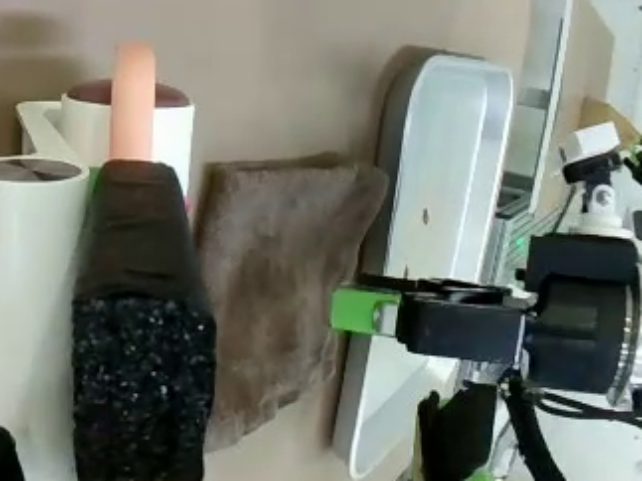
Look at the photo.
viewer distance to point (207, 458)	0.413m
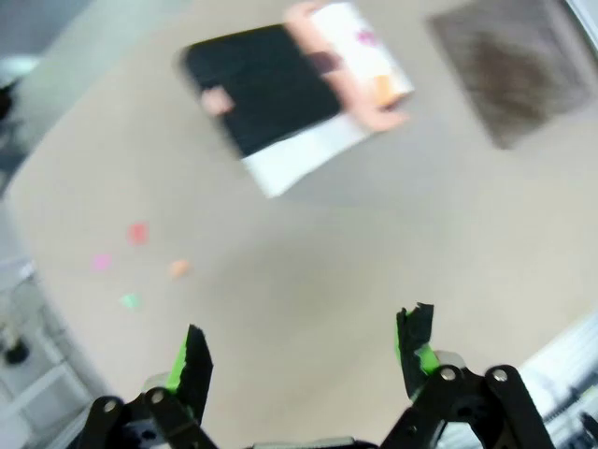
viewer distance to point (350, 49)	0.241m
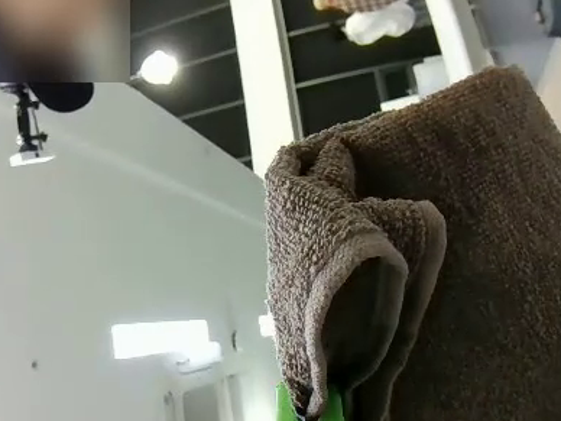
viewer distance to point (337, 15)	5.857m
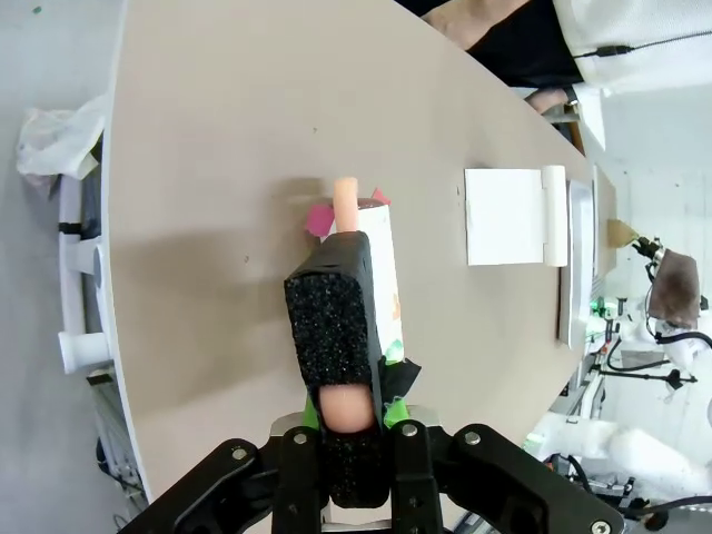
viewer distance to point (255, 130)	0.211m
